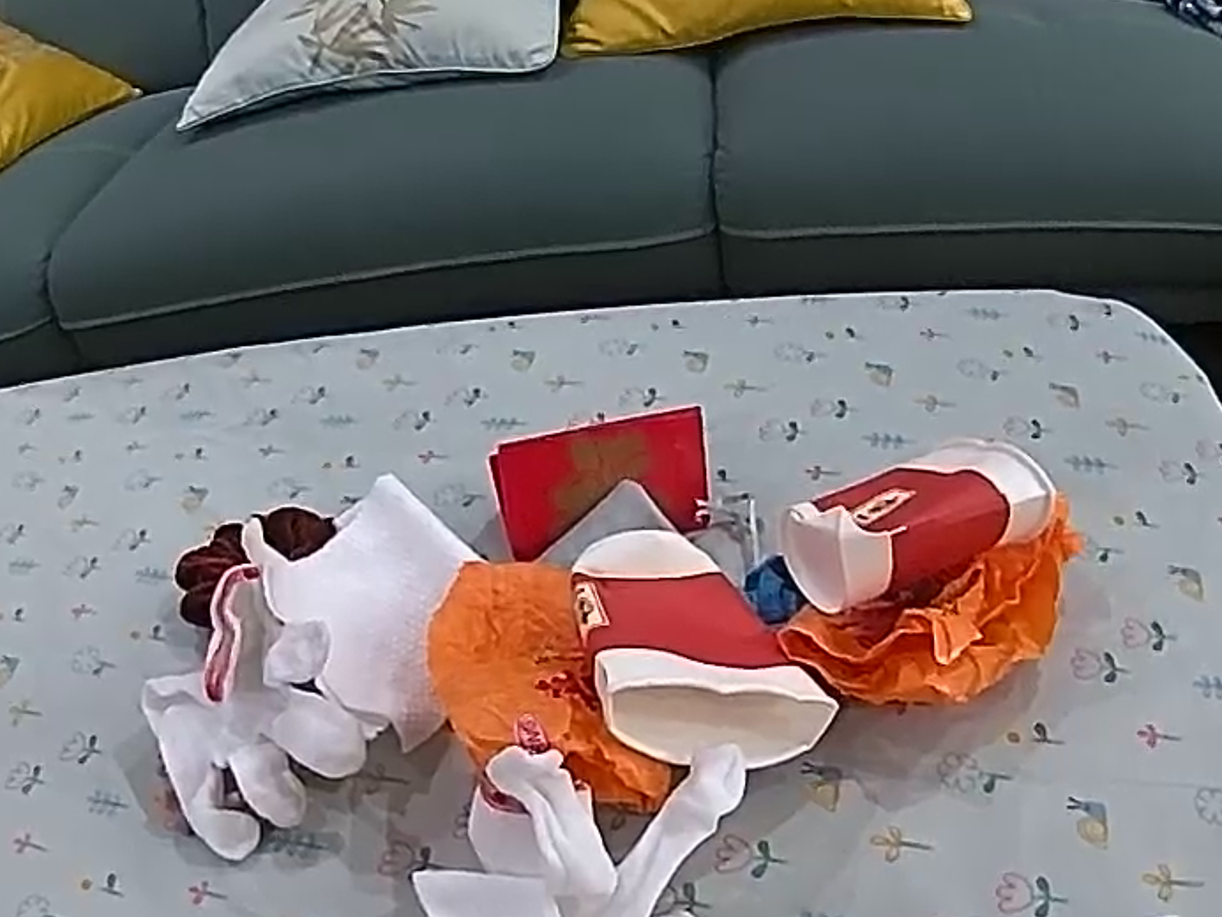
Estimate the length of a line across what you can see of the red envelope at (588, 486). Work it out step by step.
Real size ≈ 9.2 cm
Endpoints: (499, 503), (707, 465)
Size in pixels = √((707 − 499)² + (503 − 465)²) = 211 px
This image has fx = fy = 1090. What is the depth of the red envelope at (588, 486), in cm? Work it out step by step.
Distance = focal length × real size ÷ size in pixels = 1090 × 9.2 ÷ 211 = 47.5 cm
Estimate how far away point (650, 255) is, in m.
0.965
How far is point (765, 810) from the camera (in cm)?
38.0
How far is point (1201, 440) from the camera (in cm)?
49.1
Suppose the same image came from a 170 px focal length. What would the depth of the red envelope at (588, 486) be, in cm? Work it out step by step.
Distance = focal length × real size ÷ size in pixels = 170 × 9.2 ÷ 211 = 7.4 cm
